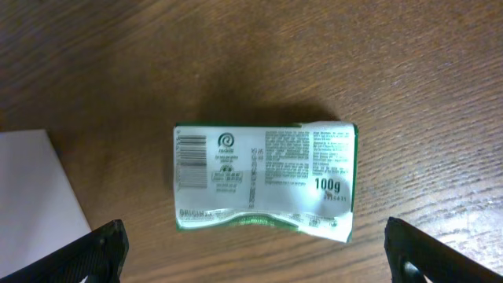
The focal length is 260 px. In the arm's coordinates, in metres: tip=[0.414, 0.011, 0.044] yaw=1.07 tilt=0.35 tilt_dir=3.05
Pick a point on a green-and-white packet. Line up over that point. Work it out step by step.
Green-and-white packet: at (262, 175)
Where the gripper would land: (257, 208)
Offset right in the picture ≈ 0.003 m
Offset up in the picture ≈ 0.016 m
Picture right, in the arm's axes = (cos(yaw), sin(yaw)) = (cos(1.07), sin(1.07)) = (0.480, 0.877)
Picture up, in the arm's axes = (-sin(yaw), cos(yaw)) = (-0.877, 0.480)
Move = offset right × picture right + offset up × picture up = 0.003 × (0.480, 0.877) + 0.016 × (-0.877, 0.480) = (-0.013, 0.010) m
Target = tip + move = (0.414, 0.011) + (-0.013, 0.010) = (0.401, 0.021) m
Distance to move = √((-0.013)² + 0.010²) = 0.016 m
Lined up already (within 0.02 m)? 0.016 < 0.02, so yes
